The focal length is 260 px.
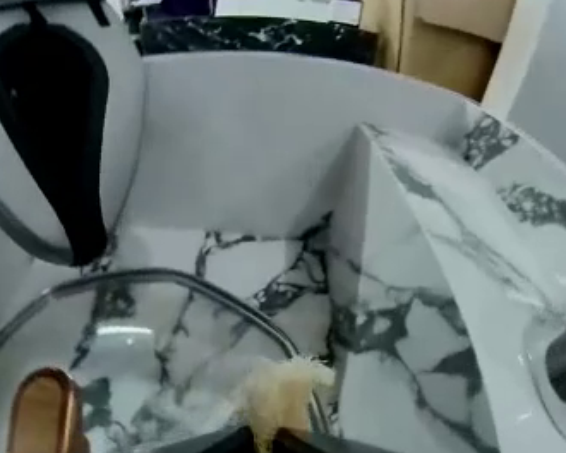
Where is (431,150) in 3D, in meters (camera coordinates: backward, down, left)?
(-0.191, -0.062, -0.112)

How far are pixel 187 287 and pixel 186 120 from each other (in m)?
0.144

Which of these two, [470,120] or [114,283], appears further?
[114,283]

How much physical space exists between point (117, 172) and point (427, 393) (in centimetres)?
14.1

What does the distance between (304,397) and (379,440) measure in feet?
0.142

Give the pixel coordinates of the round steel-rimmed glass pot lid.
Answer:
(139, 357)

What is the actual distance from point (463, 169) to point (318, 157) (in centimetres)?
11.6

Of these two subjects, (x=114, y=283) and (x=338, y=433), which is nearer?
(x=338, y=433)

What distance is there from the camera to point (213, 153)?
0.758 feet

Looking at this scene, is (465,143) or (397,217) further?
(465,143)

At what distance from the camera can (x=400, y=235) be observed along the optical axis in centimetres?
12.3

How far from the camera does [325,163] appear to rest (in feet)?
0.778

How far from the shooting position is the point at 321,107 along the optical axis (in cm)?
20.6

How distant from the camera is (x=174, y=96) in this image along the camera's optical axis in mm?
197

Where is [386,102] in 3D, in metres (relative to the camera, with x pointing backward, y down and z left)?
(-0.200, -0.100, -0.080)

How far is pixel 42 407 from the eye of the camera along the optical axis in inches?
2.68

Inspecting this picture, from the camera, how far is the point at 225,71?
0.187 m

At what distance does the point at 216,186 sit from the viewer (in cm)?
25.3
